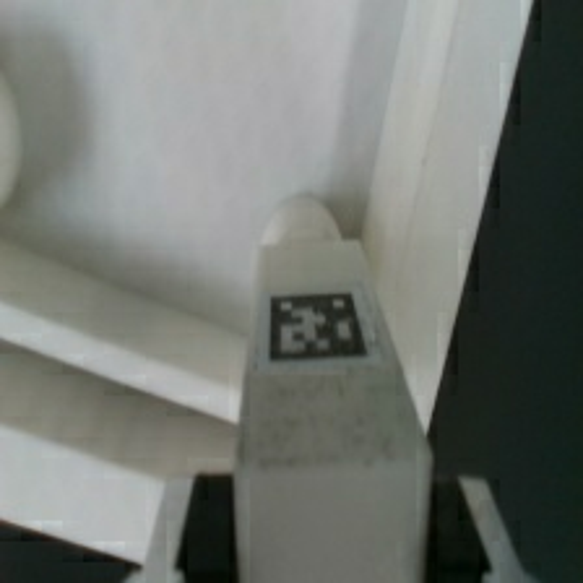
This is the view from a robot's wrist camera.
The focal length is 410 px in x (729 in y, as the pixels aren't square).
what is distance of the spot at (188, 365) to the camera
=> 132 mm
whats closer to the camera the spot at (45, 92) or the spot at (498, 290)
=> the spot at (45, 92)
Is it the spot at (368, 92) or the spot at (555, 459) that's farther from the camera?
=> the spot at (555, 459)
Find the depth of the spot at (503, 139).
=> 150 mm
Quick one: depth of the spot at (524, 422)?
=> 174 mm
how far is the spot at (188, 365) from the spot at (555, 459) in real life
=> 157 mm
